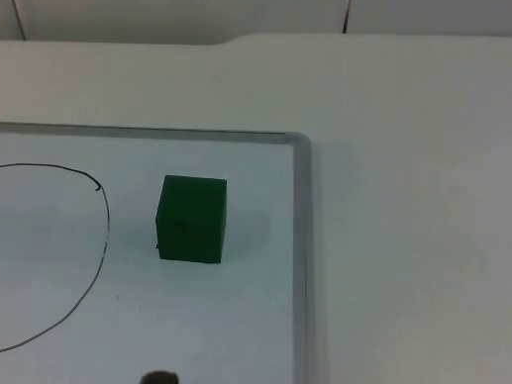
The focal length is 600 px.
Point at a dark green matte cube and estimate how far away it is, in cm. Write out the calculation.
Pixel: (191, 209)
Endpoints: (187, 260), (194, 177)
Apparent size = sqrt((194 - 187)**2 + (260 - 177)**2) = 83 px
True size ~ 6.6 cm
Depth = focal length * true size / apparent size = 600 * 6.6 / 83 = 47.7 cm
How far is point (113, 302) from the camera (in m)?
0.46
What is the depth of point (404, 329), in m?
0.44
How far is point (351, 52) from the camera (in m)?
0.69
